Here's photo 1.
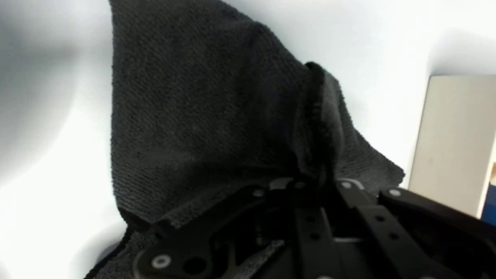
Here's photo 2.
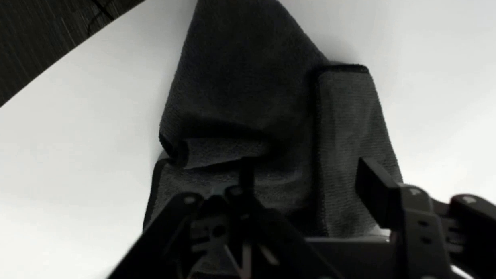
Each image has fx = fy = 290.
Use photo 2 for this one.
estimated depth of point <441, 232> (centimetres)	9.1
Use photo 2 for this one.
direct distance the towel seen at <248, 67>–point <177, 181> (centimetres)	10.0
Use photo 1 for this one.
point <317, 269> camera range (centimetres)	7.3
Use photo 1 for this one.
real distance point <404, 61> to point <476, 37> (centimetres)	8.9
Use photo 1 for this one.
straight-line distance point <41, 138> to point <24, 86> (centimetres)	2.8
